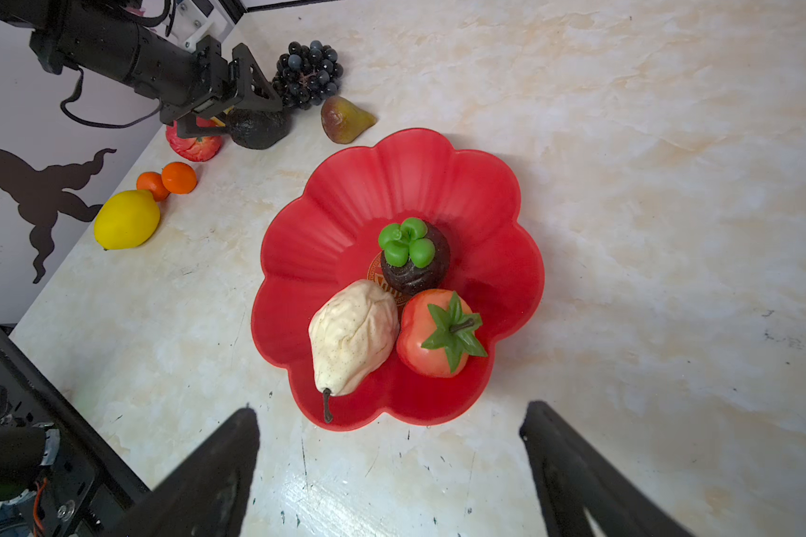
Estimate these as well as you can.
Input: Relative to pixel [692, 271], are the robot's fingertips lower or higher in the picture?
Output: The robot's fingertips are lower in the picture.
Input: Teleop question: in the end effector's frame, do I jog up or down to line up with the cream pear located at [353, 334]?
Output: It's down.
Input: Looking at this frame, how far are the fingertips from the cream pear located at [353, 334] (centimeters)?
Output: It measures 14.2 cm.
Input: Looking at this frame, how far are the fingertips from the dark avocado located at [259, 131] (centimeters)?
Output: It measures 44.1 cm.
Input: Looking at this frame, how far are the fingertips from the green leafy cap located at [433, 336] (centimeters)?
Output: It measures 11.7 cm.
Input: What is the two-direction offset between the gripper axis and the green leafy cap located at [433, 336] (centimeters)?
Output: You'd move 2.6 cm right and 5.6 cm down.
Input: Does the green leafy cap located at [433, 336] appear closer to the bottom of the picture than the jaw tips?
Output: No.
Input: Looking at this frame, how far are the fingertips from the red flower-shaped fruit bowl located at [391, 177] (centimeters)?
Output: It measures 26.9 cm.
